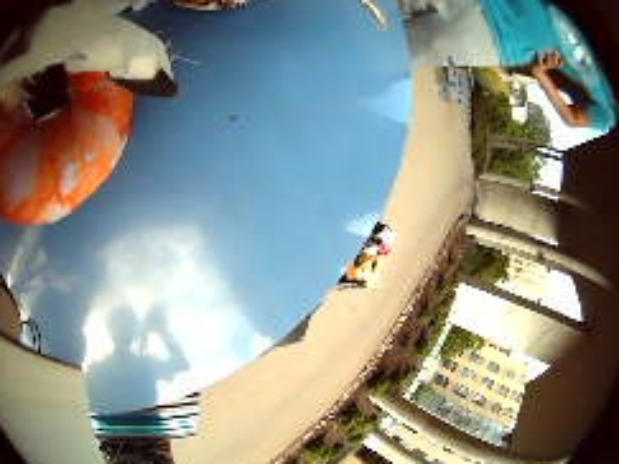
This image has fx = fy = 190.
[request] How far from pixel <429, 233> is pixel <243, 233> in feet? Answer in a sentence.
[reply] That's roughly 12.9 feet.
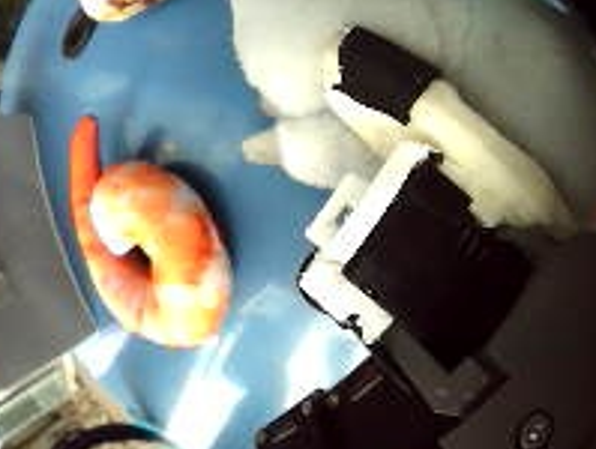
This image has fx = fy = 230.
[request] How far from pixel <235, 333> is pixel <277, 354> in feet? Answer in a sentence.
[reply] That's roughly 0.1 feet.
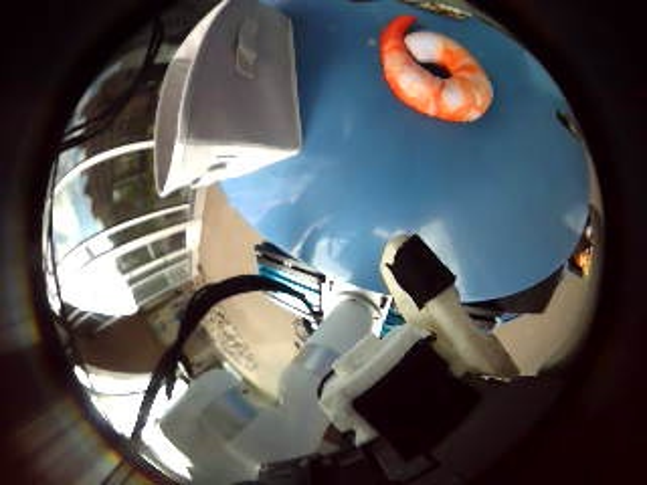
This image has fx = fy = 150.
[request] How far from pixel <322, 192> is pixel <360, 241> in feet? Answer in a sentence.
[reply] That's roughly 0.3 feet.
